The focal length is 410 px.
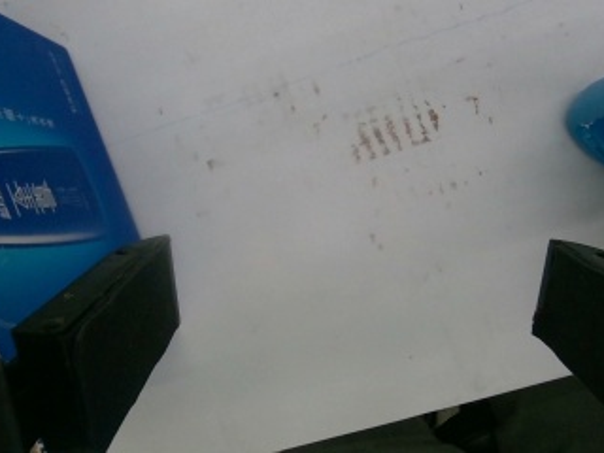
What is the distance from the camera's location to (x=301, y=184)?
1.091 ft

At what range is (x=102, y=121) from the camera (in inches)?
13.27

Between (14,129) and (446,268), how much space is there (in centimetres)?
31.4

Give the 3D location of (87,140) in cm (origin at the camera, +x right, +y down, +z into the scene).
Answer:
(-16.3, -6.5, 31.5)

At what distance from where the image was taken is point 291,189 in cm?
33.4

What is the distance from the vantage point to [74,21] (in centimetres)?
32.8

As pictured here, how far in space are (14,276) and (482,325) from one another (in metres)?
0.328

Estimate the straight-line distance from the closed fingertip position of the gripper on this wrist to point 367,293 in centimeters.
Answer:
23.7

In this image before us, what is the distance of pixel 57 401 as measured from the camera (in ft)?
0.213

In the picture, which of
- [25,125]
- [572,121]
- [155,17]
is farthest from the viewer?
[155,17]

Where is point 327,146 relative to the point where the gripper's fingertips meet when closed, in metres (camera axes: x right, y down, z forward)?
(0.008, -0.072, 0.214)

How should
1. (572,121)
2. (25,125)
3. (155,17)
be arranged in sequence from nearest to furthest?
(25,125) → (572,121) → (155,17)

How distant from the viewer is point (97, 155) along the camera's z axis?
1.057 ft

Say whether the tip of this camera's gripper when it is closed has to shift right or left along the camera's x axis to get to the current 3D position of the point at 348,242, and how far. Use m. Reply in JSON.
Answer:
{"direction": "right", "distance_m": 0.025}

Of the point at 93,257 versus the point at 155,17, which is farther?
the point at 155,17

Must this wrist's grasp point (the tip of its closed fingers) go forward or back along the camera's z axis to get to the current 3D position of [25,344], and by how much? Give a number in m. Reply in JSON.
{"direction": "back", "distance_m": 0.051}

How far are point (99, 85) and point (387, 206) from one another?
25.2cm

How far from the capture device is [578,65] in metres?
0.306

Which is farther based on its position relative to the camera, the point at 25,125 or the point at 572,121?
the point at 572,121

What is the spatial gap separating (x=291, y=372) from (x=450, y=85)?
270 mm

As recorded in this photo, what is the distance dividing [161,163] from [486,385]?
331 millimetres

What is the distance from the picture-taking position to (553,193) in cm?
31.9

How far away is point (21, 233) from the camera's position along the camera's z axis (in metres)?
0.221

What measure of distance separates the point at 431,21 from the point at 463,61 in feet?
0.128

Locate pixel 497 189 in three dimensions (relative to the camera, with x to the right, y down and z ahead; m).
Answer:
(0.156, -0.029, 0.322)

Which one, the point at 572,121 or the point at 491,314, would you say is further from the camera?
the point at 491,314

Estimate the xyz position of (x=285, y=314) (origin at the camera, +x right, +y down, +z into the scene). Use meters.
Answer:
(-0.013, 0.074, 0.348)
